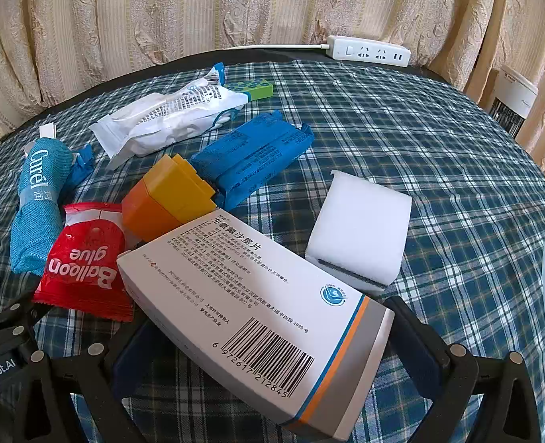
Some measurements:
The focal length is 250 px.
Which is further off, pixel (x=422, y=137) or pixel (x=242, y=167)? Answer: I'd go with pixel (x=422, y=137).
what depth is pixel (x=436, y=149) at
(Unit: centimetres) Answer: 19.6 cm from the camera.
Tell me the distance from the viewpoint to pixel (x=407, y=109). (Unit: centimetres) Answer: Depth: 24.4 cm.
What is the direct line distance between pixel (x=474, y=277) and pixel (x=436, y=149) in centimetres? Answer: I get 13.8 cm.
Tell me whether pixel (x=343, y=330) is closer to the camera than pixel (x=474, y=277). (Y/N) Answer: Y.
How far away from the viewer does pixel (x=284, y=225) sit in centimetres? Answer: I'd estimate 14.2 cm.
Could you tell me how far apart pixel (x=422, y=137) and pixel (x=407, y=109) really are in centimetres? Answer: Best guess: 6.3 cm.
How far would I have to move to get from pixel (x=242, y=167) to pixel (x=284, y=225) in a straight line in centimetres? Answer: The distance is about 4.2 cm.
